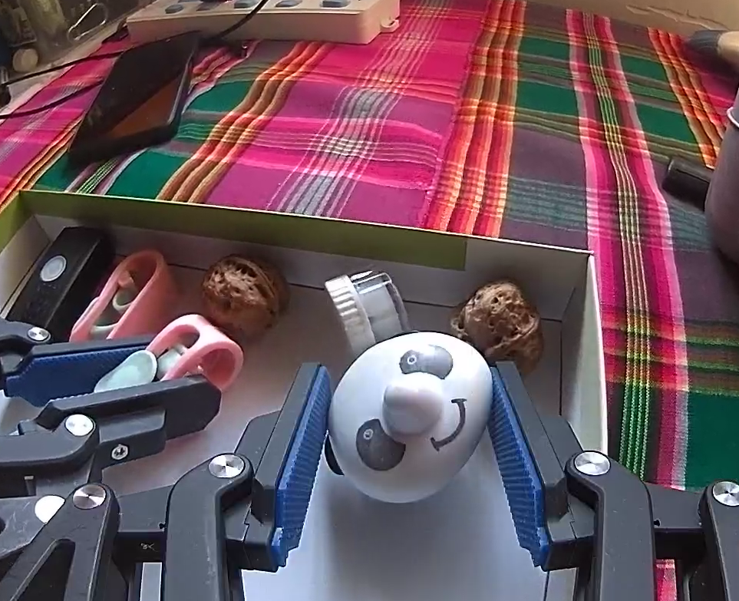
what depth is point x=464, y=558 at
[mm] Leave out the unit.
111
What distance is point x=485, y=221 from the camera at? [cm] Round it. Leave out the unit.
18
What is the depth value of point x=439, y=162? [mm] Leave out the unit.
206
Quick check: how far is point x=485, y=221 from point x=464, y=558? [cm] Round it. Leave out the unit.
13
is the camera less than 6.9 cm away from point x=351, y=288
No
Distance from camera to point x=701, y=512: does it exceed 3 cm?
Yes
